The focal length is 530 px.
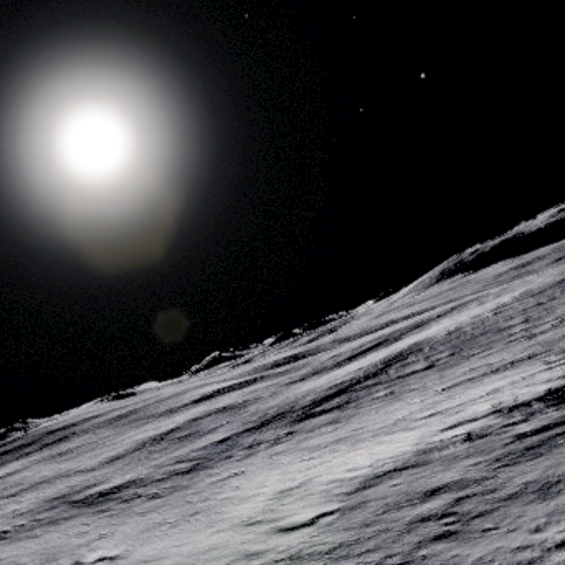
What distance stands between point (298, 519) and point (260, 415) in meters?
23.2

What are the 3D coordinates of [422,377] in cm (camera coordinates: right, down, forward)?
(752, 561, 3051)

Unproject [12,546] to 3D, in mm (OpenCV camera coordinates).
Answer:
(-12989, 12752, 22060)

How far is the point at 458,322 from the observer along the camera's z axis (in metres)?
44.5

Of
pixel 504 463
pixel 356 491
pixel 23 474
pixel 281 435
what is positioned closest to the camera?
pixel 504 463

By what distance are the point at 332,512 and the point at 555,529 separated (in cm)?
617

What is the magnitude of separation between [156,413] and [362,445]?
170 ft

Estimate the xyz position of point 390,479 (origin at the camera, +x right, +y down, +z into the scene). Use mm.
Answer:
(3283, 6215, 16257)

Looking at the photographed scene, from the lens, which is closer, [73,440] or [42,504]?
[42,504]

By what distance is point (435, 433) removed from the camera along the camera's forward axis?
20.0 m

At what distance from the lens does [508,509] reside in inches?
465

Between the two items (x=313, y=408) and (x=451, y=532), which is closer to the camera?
(x=451, y=532)

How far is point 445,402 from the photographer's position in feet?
79.2

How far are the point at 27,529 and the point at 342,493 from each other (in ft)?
60.3

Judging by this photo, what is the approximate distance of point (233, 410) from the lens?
45975mm

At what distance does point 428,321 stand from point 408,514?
4568 cm

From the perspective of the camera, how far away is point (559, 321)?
30501 millimetres

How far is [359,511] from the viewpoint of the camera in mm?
14363

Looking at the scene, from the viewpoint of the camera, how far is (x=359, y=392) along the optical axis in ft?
108

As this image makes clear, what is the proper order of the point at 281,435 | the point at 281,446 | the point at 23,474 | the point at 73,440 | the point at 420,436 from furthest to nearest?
the point at 73,440
the point at 23,474
the point at 281,435
the point at 281,446
the point at 420,436

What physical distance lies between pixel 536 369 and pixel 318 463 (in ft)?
32.6

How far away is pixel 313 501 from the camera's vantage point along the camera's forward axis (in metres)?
16.5
